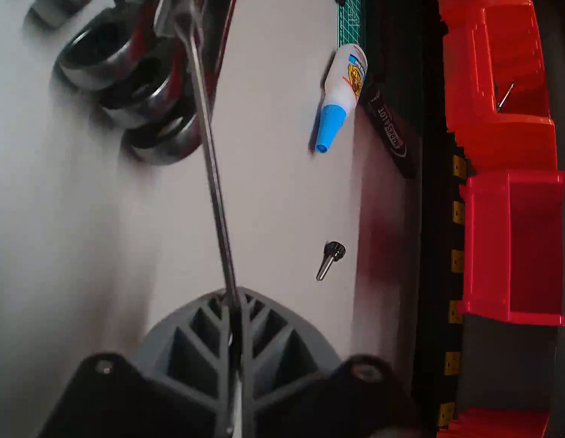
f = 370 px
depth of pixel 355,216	13.3 inches
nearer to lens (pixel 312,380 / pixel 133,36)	Pixel 312,380
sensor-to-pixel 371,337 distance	14.5 inches
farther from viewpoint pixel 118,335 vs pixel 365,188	Pixel 365,188
